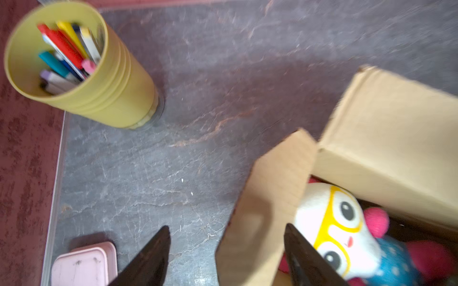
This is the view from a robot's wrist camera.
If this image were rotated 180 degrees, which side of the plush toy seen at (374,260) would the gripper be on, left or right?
right
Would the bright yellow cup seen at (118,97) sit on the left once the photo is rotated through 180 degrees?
no
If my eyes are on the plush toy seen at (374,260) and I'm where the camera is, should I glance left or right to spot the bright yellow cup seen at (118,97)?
left
